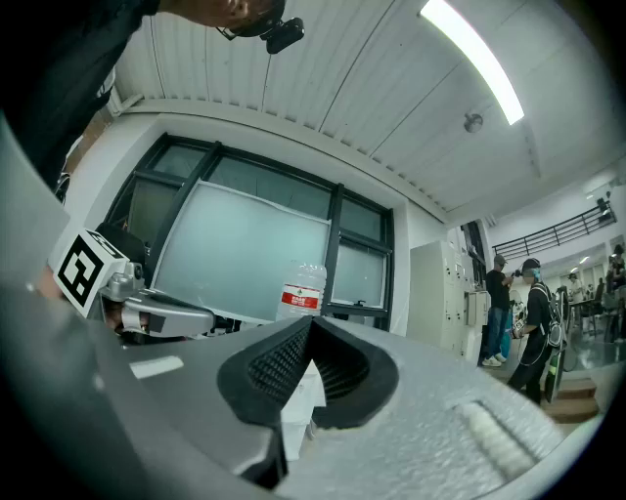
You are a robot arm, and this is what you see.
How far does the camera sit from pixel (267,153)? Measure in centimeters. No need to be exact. ~157 centimeters.
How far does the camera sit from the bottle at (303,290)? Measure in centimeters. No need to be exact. ~73 centimeters.
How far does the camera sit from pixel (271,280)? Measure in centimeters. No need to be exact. ~135 centimeters.
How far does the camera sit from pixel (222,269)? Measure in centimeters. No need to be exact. ~122 centimeters.
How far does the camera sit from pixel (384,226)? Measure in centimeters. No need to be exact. ~209 centimeters.
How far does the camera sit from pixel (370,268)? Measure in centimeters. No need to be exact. ~178 centimeters.
